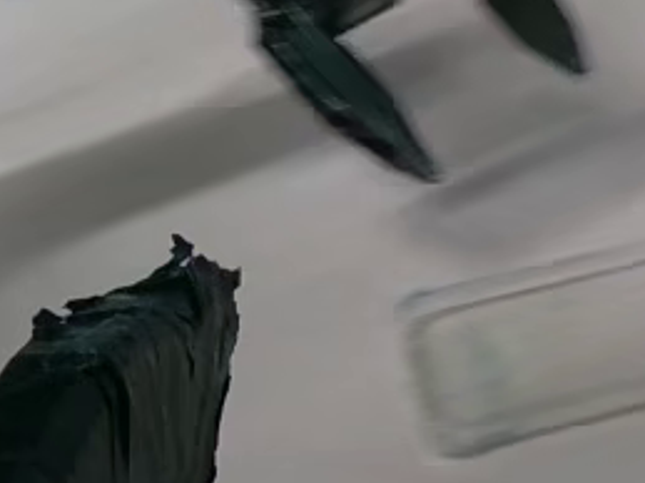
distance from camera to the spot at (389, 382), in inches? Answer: 10.6 in
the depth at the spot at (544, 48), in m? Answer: 0.316 m
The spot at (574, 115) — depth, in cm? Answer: 34.6 cm
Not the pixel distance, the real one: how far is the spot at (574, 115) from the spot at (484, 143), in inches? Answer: 1.4 in
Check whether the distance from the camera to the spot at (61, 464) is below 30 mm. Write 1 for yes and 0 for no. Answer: 0
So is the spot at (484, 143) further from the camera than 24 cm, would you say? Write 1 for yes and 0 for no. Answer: 1
